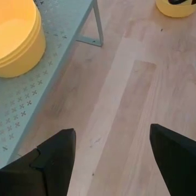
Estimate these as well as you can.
Prompt: Tool tip moves 20 cm along its heading. Still short of the pale green rack at <17, 109> afterwards? Yes or no?
Response: no

Prompt: Side of the pale green rack at <17, 109> with respect to the end effector: left or right?
Response: left

